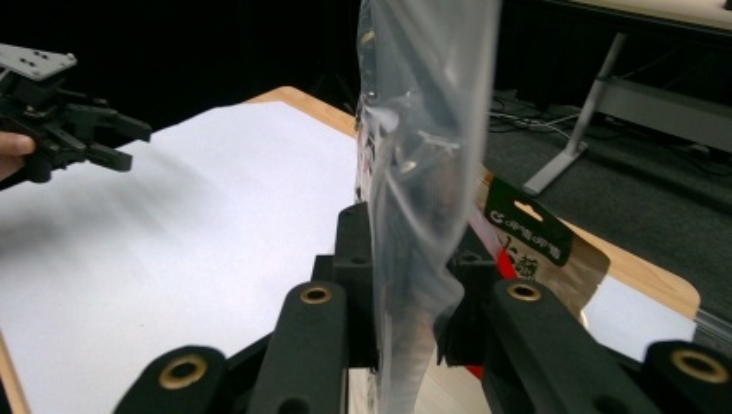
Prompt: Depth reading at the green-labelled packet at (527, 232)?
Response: 294 millimetres.

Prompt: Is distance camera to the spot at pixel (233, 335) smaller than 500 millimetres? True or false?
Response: True.

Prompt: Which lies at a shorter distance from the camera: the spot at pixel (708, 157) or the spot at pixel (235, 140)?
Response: The spot at pixel (235, 140).

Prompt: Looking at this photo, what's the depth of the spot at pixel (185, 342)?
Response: 375 millimetres.

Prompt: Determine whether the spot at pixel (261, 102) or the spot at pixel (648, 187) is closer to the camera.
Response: The spot at pixel (261, 102).

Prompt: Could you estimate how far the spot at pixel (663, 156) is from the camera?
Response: 1795 millimetres.

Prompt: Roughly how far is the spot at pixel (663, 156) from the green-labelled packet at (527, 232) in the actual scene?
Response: 2011 millimetres.

